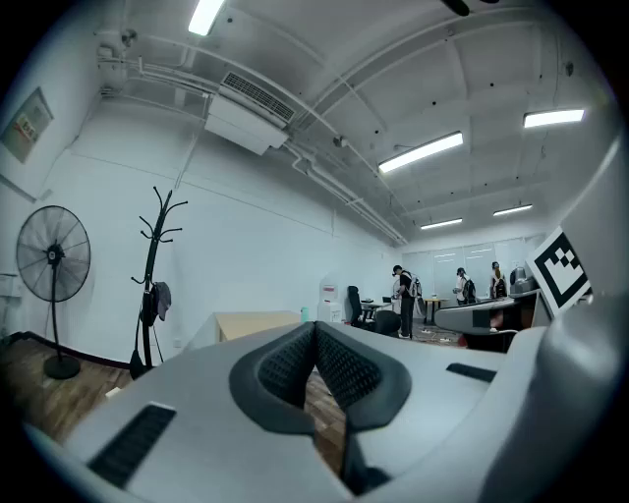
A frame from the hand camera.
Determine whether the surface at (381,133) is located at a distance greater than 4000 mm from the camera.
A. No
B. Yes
A
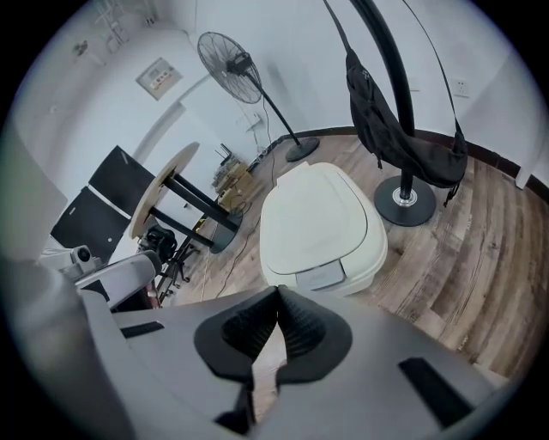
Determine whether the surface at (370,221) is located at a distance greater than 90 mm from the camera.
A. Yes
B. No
A
